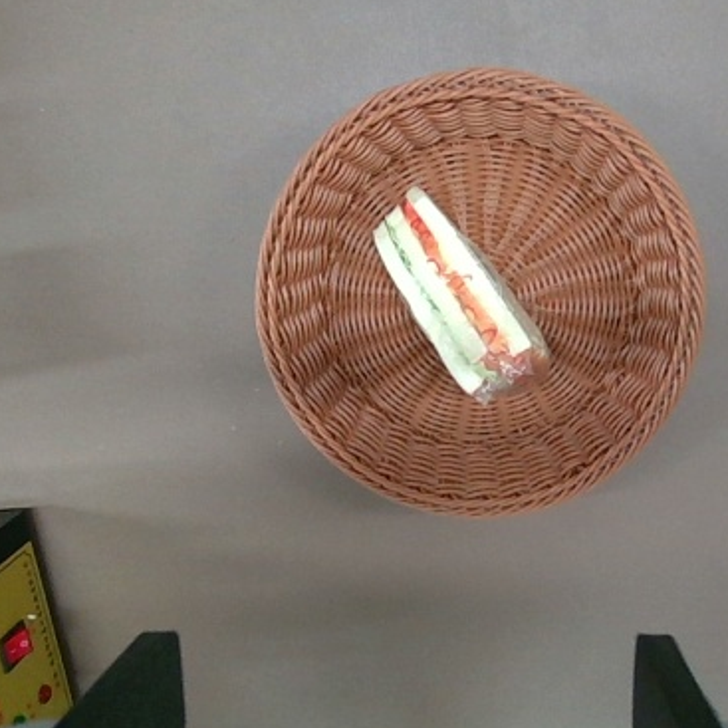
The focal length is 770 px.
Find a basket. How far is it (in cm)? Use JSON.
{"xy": [330, 391], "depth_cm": 54.3}
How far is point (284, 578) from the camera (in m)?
0.62
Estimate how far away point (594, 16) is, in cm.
50.4
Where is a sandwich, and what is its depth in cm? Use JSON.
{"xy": [461, 292], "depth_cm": 45.6}
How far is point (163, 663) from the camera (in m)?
0.14
